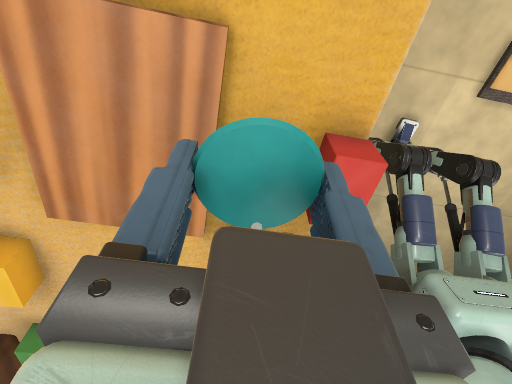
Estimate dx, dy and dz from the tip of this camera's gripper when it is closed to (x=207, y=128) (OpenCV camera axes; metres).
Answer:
(-0.056, -0.062, 0.169)

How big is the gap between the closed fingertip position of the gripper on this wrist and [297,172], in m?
0.029

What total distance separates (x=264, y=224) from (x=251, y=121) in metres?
0.059

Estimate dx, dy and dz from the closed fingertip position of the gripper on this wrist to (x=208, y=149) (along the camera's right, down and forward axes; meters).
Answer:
(-0.022, -0.008, -0.030)

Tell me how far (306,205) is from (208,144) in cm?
6.0

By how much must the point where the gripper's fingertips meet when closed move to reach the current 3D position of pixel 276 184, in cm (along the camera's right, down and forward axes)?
(1.0, 0.7, -1.9)

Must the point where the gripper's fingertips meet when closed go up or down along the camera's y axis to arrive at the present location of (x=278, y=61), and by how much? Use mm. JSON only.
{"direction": "up", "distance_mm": 127}

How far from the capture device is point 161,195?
0.350 ft

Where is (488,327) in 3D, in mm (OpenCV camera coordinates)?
(370, 216, 456)

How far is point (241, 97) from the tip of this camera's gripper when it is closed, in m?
0.193

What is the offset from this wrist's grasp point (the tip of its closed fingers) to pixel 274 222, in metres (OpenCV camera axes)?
(0.010, 0.027, -0.002)

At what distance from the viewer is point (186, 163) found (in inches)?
5.03

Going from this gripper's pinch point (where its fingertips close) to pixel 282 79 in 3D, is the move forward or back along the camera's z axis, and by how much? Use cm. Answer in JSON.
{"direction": "forward", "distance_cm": 15.5}

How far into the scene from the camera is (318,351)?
40 millimetres

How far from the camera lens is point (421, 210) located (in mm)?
677

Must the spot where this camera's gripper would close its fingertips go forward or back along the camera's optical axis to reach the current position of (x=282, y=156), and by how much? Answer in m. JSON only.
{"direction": "back", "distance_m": 0.027}

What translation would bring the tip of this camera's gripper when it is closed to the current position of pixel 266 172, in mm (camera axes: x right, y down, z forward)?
(5, 2, -23)

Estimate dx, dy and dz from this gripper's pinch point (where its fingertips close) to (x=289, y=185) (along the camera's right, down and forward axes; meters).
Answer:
(0.016, 0.007, -0.017)

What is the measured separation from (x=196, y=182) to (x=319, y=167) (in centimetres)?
5.9

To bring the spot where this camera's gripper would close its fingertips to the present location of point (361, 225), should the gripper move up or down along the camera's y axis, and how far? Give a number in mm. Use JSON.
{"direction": "down", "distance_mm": 24}
